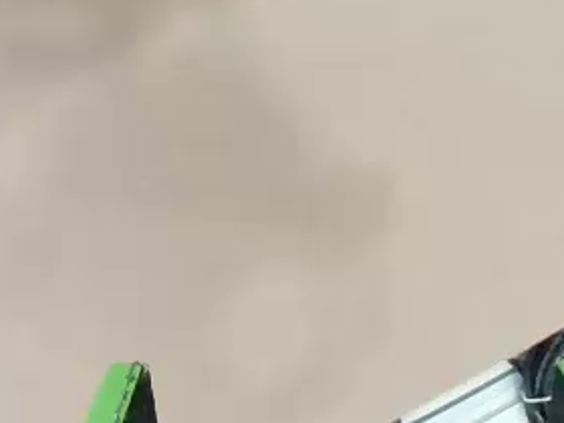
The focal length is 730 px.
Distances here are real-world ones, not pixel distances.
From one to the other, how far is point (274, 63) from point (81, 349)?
16.4cm

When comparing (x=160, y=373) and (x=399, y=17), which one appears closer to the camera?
(x=399, y=17)

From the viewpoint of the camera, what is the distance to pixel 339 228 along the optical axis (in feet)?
1.056

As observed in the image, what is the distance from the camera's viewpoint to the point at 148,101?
0.978 feet

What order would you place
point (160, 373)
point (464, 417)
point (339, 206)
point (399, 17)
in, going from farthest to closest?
point (464, 417) > point (160, 373) > point (339, 206) > point (399, 17)

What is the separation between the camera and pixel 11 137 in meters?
0.301

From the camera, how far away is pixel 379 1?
0.941 ft

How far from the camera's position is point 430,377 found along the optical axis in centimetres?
35.4

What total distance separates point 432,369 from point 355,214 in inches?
3.69

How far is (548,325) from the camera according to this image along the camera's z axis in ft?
1.136

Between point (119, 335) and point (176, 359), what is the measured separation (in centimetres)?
2.9

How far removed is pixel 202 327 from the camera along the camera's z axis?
0.337 metres

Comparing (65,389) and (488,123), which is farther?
(65,389)

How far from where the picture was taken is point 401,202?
12.53 inches

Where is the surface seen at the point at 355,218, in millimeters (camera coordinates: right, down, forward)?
(32, 3, 321)

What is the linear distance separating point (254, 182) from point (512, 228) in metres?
0.121

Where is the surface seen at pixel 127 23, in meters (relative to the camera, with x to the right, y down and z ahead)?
(-0.064, -0.076, 0.286)

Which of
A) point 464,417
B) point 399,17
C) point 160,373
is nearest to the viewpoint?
point 399,17

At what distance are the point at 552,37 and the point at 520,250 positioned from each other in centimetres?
10.1

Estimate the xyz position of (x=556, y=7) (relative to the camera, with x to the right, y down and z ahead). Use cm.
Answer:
(11.8, -8.8, 28.9)

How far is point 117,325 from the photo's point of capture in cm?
33.5

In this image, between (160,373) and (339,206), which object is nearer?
(339,206)

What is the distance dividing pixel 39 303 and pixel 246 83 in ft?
0.468
